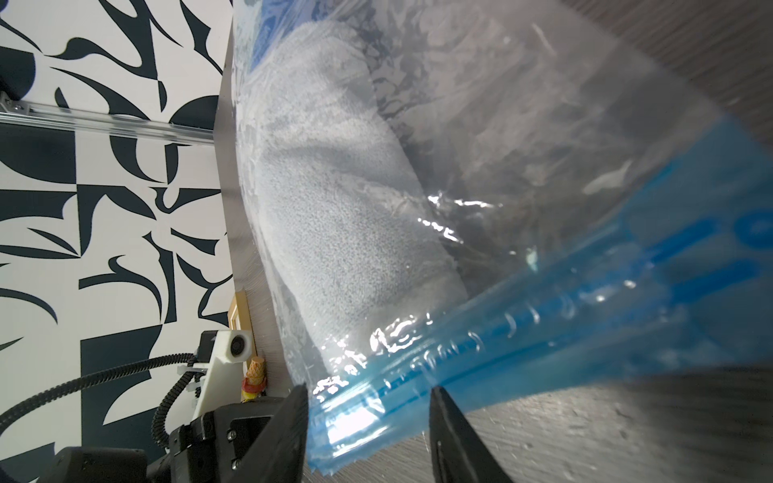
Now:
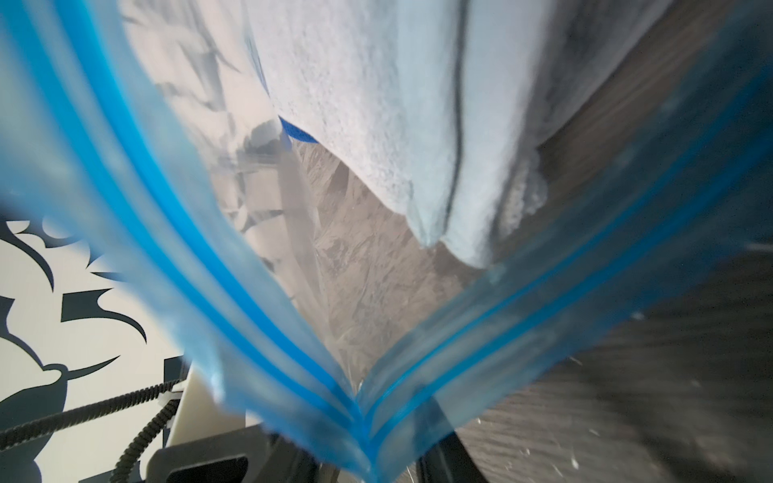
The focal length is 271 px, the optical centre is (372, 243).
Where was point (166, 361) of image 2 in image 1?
[84, 343]
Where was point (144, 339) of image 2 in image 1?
[55, 321]
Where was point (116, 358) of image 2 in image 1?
[20, 340]
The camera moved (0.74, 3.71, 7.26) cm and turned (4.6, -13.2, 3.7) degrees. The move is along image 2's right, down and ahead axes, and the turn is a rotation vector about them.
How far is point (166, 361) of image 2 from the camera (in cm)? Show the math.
Same point in image 1: (84, 343)
Lens distortion: small, but non-square pixels can throw off triangulation
Estimated depth ≈ 58.8 cm
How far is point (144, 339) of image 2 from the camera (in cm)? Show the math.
Same point in image 1: (55, 321)
Lens distortion: small
Without the rotation = (55, 321) rotated by (-4.6, 13.2, -3.7) degrees = (172, 342)
Shift in x = 172 - 144 = 28 px
Pixels from centre = 172 - 372 = -200 px
Depth = (focal length * move right - pixels from centre * move ahead) / shift = (271 * 0.74 - (-200) * 7.26) / 28 = (200.54 - (-1452)) / 28 = 1652.54 / 28 = 59.0 cm
